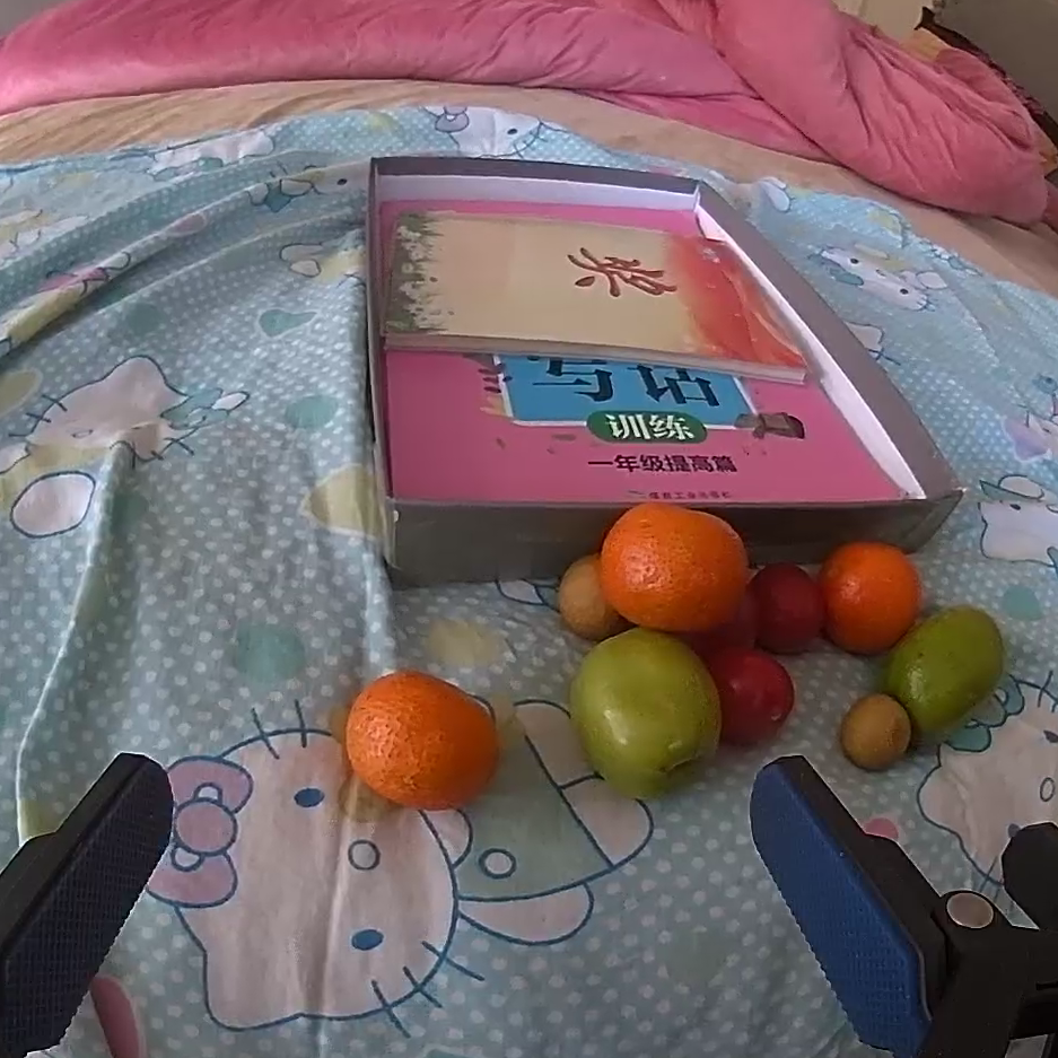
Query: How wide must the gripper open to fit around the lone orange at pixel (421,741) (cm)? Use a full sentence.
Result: To grasp the lone orange at pixel (421,741), the gripper must open about 3.9 centimetres.
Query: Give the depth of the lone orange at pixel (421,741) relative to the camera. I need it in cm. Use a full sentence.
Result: Along the camera's viewing axis, the lone orange at pixel (421,741) is 15.8 centimetres out.
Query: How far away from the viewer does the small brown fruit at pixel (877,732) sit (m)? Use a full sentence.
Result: The small brown fruit at pixel (877,732) is at a depth of 0.181 metres.
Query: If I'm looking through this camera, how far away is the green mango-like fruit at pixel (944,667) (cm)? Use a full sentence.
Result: The green mango-like fruit at pixel (944,667) is at a depth of 18.0 centimetres.
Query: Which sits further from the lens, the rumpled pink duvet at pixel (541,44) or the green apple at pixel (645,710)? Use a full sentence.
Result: When the green apple at pixel (645,710) and the rumpled pink duvet at pixel (541,44) are compared by camera distance, the farther is the rumpled pink duvet.
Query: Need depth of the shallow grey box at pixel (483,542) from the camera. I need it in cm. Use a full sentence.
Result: The shallow grey box at pixel (483,542) appears at a camera distance of 21.4 centimetres.
